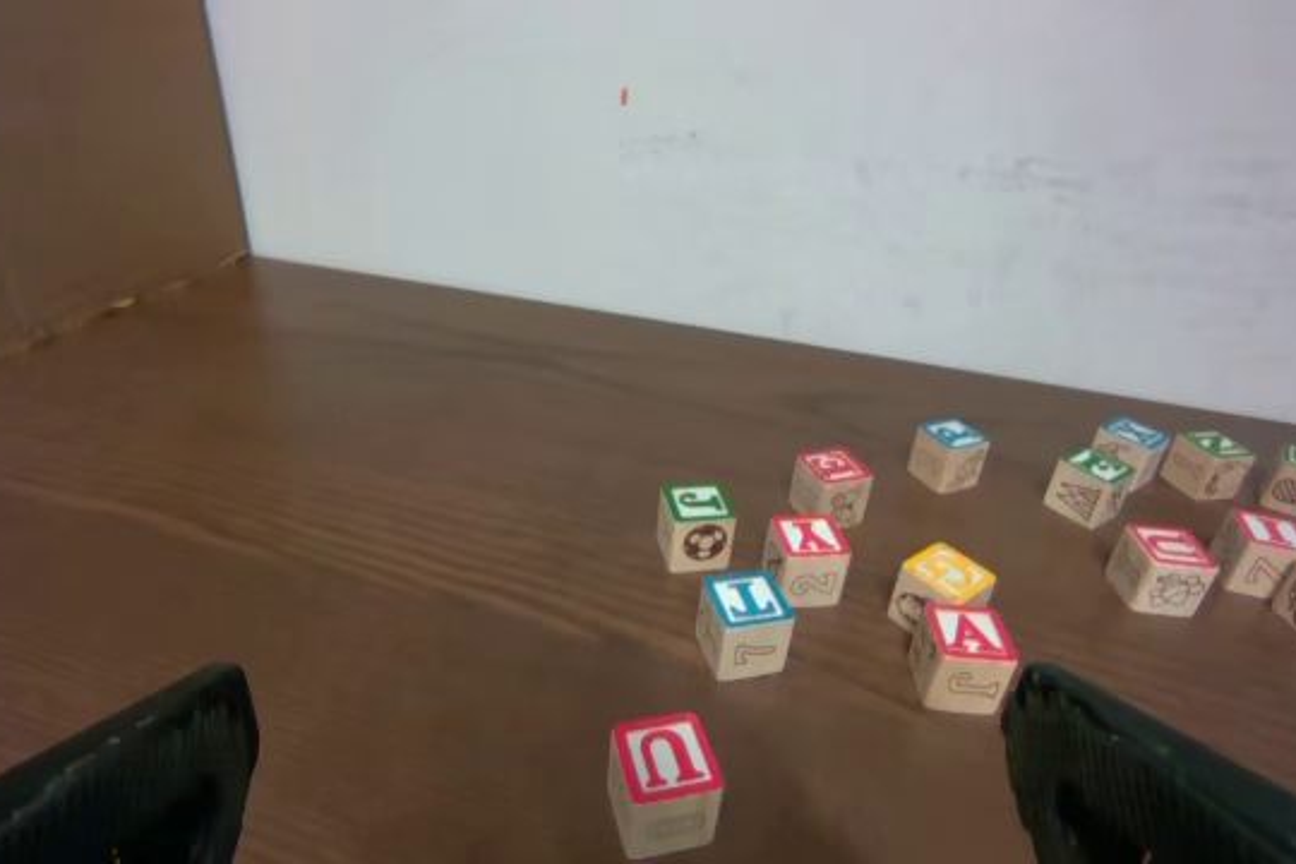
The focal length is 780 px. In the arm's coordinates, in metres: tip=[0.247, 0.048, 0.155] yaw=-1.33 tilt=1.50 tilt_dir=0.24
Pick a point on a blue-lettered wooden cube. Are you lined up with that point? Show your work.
Blue-lettered wooden cube: at (951, 445)
Going straight down, the gripper lands: below the image
Offset right in the image ≈ 0.189 m
Offset up in the image ≈ 0.303 m
Image right, in the arm's axes = (cos(yaw), sin(yaw)) = (cos(-1.33), sin(-1.33)) = (0.238, -0.971)
Image up, in the arm's axes = (-sin(yaw), cos(yaw)) = (0.971, 0.238)
Move = offset right × image right + offset up × image up = 0.189 × (0.238, -0.971) + 0.303 × (0.971, 0.238) = (0.339, -0.111) m
Target = tip + move = (0.247, 0.048) + (0.339, -0.111) = (0.586, -0.063) m
Length of the move = √(0.339² + (-0.111)²) = 0.357 m
Lined up (within 0.02 m)? 0.357 ≥ 0.02, so no
